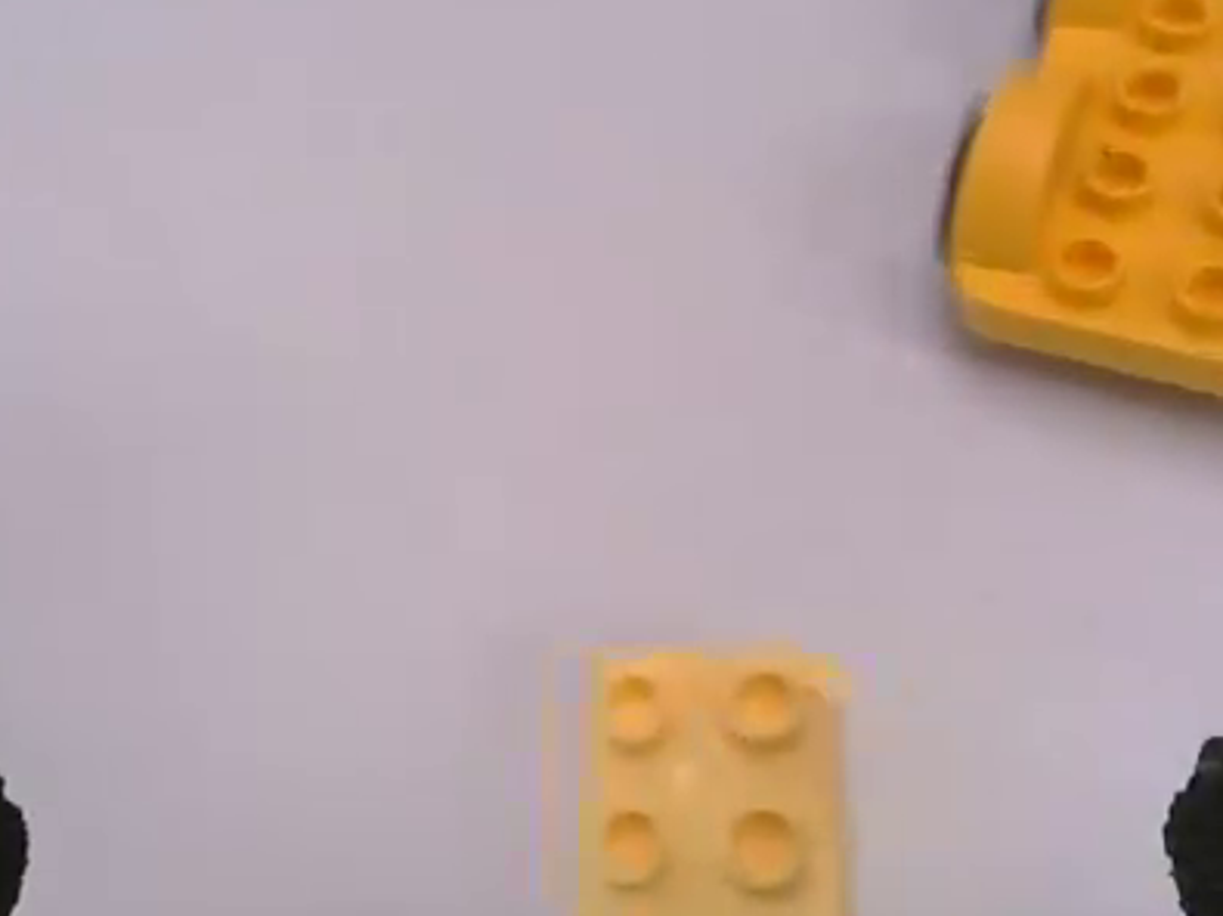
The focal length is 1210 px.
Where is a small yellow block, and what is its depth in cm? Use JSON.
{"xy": [716, 874], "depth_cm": 12.9}
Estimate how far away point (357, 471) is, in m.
0.210
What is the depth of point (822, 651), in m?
0.171
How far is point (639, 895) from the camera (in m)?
0.130
